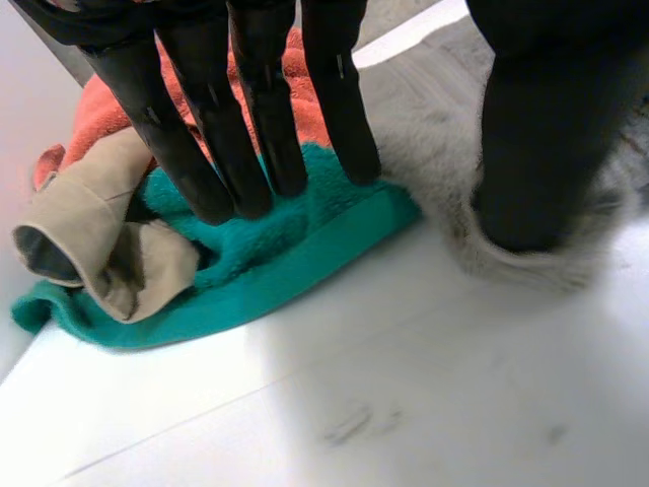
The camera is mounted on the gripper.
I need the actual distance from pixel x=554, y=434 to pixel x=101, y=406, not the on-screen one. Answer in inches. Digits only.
7.3
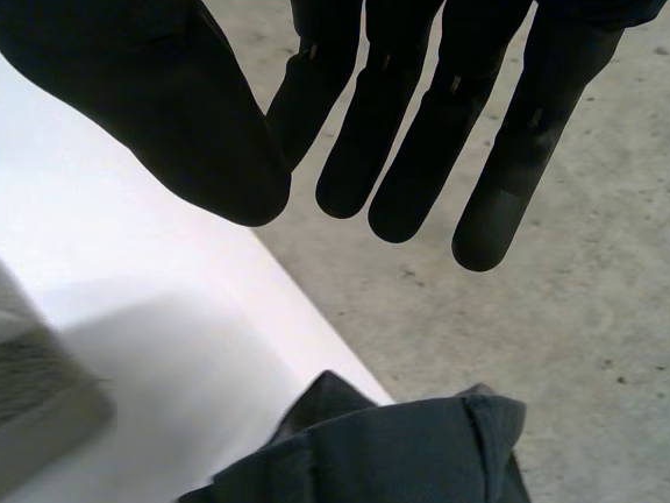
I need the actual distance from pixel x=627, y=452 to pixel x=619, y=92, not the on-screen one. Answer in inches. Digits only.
15.4
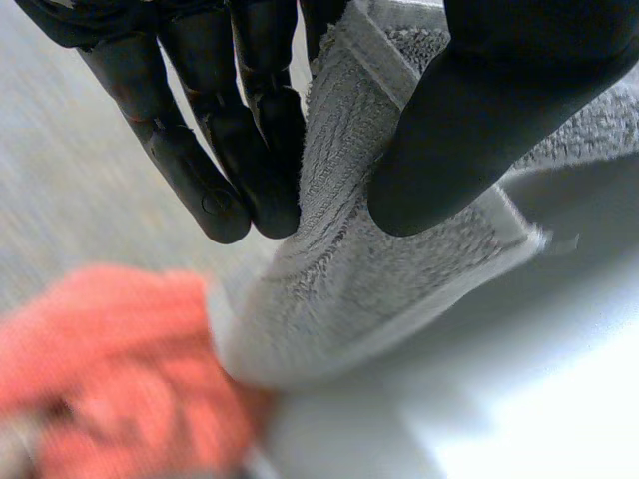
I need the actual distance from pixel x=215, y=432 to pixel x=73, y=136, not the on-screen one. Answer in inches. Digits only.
18.0
